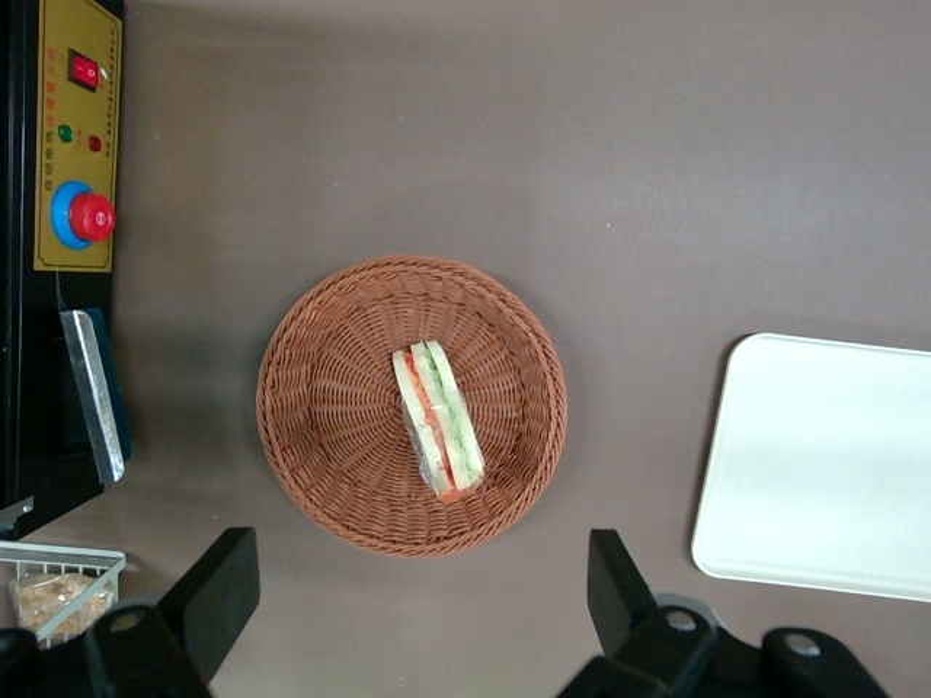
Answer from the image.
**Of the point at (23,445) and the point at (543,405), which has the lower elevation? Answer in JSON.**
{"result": "point at (543,405)"}

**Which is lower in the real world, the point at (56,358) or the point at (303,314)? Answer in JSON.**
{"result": "point at (303,314)"}

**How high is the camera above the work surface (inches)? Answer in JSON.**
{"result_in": 22.2}

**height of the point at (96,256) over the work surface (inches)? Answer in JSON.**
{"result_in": 1.8}

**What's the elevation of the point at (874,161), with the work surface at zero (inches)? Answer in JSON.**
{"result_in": 0.0}

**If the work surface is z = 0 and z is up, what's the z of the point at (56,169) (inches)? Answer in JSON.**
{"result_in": 3.9}

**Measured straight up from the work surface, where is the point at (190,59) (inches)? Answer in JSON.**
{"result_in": 0.0}

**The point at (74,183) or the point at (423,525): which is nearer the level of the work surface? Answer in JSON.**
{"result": "point at (423,525)"}

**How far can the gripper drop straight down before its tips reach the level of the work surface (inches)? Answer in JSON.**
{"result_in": 16.2}

